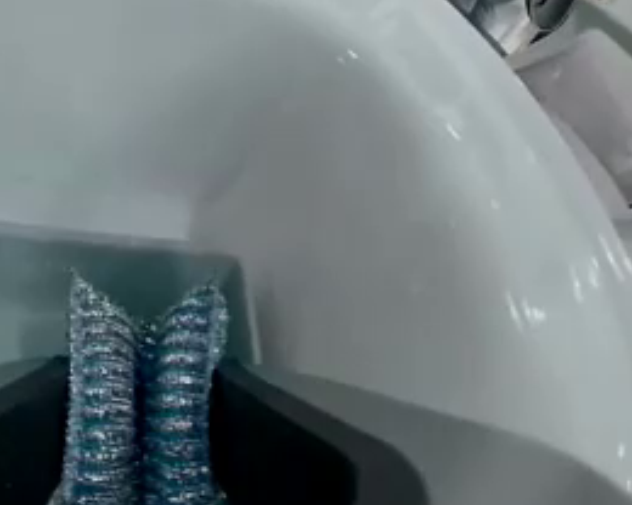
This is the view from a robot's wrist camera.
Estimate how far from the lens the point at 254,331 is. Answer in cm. 13.2 centimetres
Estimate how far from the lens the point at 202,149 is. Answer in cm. 15.0 centimetres
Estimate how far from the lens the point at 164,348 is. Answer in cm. 8.7 centimetres
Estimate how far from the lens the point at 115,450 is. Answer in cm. 7.4 centimetres
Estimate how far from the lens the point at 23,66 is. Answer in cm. 9.2 centimetres
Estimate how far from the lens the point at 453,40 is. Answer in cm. 18.7 centimetres
